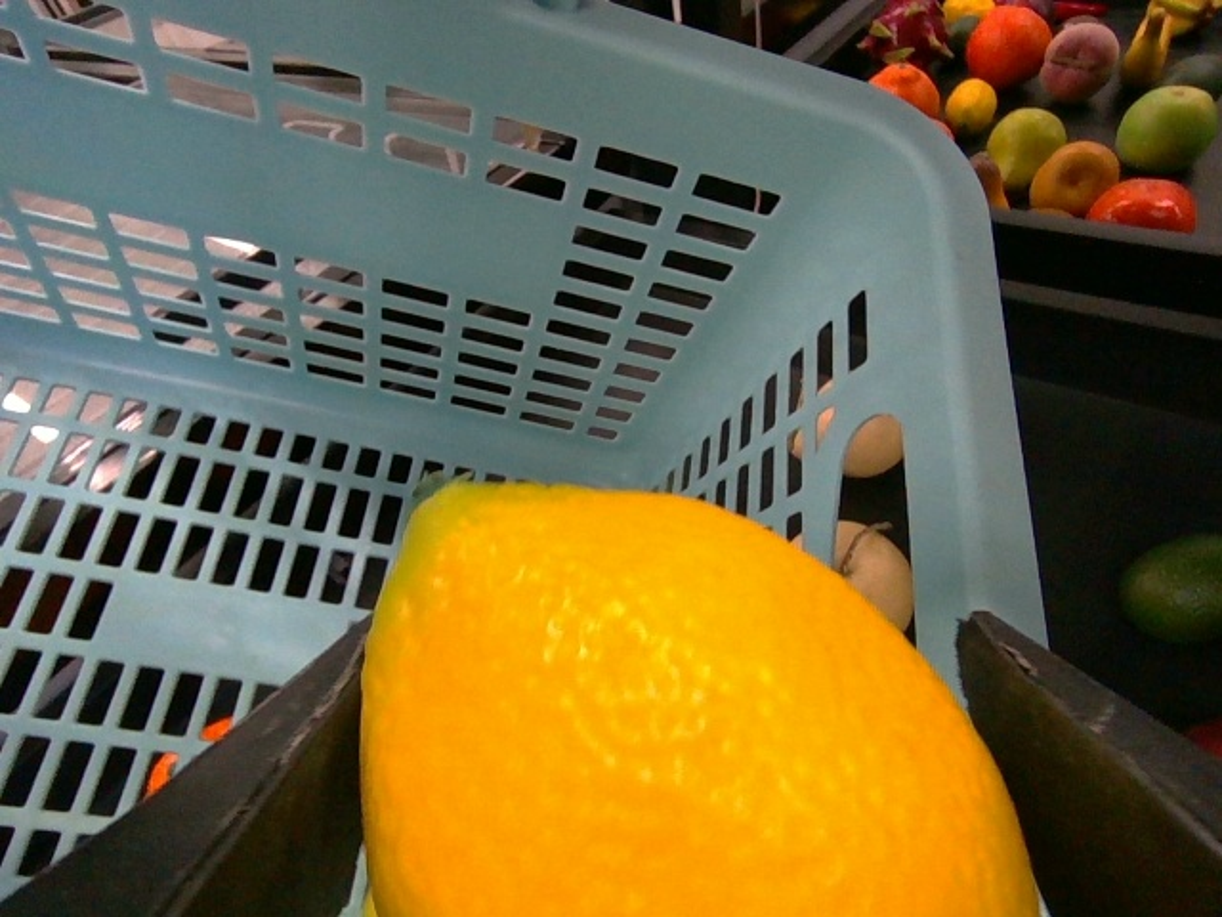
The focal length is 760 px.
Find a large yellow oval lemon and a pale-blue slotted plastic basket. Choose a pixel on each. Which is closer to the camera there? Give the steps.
Large yellow oval lemon: pixel (667, 688), depth ≈ 6.8 cm
Pale-blue slotted plastic basket: pixel (919, 209), depth ≈ 19.3 cm
Compare the depths: 6.8 < 19.3
Answer: large yellow oval lemon
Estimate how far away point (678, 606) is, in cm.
7.2
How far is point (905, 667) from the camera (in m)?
0.079
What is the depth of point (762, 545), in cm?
8.2
